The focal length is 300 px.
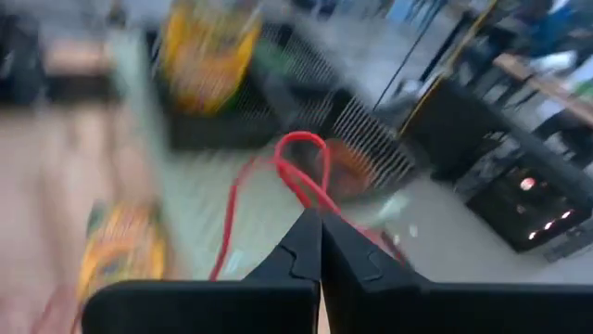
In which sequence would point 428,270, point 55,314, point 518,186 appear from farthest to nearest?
point 518,186, point 428,270, point 55,314

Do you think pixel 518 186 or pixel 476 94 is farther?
pixel 476 94

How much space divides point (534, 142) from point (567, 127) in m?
0.41

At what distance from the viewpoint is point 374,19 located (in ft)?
15.78

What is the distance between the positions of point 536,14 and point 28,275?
3052 millimetres

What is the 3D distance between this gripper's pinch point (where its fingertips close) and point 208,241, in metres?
0.13

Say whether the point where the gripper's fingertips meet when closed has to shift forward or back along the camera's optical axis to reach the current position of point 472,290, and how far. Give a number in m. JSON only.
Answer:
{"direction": "back", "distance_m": 0.075}

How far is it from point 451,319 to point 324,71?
39.0 cm

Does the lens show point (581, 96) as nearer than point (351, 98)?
No

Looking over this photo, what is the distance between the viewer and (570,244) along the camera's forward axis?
1942 millimetres

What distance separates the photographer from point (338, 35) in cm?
390.3

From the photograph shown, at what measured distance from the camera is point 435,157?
2214 millimetres

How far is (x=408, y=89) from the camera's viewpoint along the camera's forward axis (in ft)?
10.22

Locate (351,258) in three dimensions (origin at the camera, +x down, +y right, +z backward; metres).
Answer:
(0.020, 0.013, -0.068)

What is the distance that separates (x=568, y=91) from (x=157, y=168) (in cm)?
262.4

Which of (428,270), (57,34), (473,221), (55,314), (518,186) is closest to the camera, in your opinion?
(55,314)

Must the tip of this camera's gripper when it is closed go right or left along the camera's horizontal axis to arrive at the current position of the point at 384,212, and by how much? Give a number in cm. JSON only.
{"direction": "right", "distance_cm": 8.1}

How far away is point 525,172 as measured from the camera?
6.255ft

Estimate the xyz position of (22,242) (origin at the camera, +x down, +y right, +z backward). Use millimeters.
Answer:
(76, -280, -307)

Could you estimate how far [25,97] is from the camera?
0.42 meters

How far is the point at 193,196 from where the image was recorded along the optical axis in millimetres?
237

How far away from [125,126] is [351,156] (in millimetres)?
351

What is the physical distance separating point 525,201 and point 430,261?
83.2 centimetres

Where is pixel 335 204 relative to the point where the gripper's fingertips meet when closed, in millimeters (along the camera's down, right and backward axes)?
(15, 29, -174)

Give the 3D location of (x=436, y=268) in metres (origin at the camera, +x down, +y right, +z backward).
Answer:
(0.557, 0.801, -1.672)

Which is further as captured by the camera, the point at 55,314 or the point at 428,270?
the point at 428,270

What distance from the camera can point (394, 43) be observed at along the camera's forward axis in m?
4.49
